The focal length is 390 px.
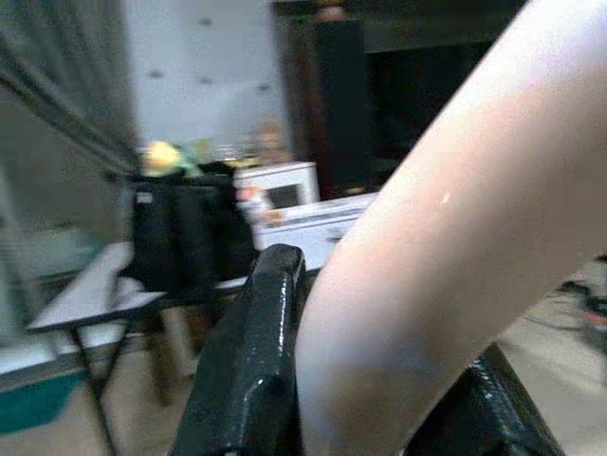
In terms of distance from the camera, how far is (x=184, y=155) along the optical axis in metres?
0.835

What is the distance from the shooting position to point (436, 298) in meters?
0.066

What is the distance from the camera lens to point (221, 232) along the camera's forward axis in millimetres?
824

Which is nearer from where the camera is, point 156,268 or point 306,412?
point 306,412

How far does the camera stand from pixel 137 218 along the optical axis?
83.2 centimetres

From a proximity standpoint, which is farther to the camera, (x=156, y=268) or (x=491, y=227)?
(x=156, y=268)

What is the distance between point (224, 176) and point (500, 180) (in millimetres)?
799

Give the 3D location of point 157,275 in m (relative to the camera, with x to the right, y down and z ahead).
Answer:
(-0.311, 0.116, 0.831)

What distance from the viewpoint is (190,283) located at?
79.9 centimetres

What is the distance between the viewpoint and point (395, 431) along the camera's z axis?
0.204 feet

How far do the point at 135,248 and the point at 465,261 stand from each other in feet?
2.908

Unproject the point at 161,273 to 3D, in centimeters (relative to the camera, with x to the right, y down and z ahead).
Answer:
(-29.9, 10.9, 82.0)

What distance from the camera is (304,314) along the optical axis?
0.219ft

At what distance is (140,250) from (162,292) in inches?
4.09

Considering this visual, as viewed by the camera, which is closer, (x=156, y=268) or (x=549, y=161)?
(x=549, y=161)

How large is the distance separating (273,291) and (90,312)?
88.9cm

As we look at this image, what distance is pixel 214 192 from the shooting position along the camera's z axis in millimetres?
795

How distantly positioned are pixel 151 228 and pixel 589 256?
0.769 m

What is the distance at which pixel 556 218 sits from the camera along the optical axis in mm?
61

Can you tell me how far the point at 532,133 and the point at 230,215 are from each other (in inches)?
31.92

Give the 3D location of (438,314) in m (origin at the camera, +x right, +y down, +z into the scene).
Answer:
(0.024, 0.016, 0.066)
